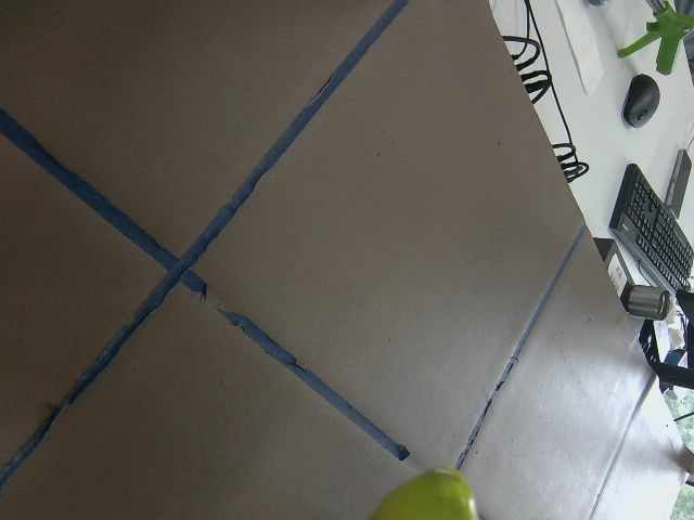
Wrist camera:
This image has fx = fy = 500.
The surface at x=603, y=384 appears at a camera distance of 78.0 cm.
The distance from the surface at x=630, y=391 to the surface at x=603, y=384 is 11.5 cm.
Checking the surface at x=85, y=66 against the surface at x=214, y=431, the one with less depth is the surface at x=85, y=66.
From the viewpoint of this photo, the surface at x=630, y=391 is 85.2 cm away.
